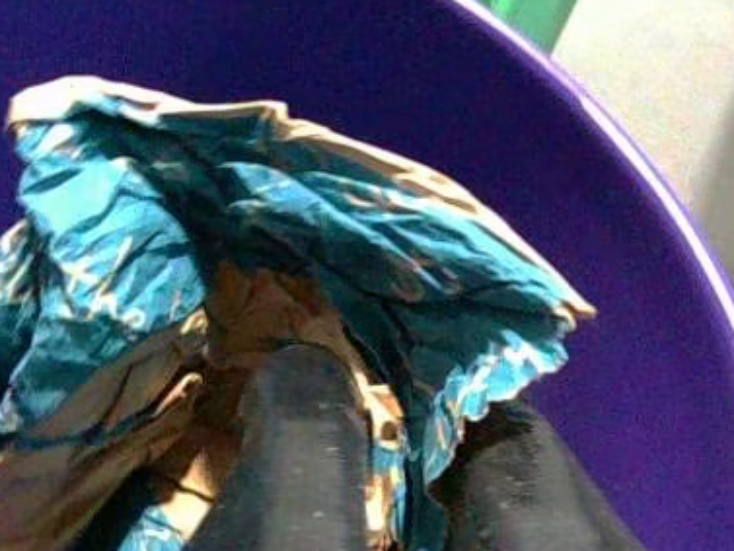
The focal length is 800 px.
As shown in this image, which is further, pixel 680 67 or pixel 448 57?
pixel 680 67

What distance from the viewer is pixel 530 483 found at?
2.72 inches

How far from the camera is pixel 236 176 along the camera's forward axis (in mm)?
103

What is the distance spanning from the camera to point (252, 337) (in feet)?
0.403

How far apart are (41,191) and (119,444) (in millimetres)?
44

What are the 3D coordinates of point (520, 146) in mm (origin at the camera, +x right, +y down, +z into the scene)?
(45, -37, 238)

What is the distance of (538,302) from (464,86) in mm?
178

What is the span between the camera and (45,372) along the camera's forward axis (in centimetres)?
10.1

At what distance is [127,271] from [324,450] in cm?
4.6

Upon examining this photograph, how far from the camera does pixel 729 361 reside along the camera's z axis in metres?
0.185

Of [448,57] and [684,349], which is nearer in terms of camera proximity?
[684,349]

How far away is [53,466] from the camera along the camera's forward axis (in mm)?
116

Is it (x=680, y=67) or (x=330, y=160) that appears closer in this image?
(x=330, y=160)

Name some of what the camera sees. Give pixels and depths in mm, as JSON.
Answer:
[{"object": "crumpled wrapper", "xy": [263, 283], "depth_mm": 115}]

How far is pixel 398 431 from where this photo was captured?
90 mm

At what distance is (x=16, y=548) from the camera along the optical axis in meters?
0.125

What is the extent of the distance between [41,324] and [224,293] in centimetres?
2.9

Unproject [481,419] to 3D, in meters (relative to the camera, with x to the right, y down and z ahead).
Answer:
(0.011, 0.014, 0.078)
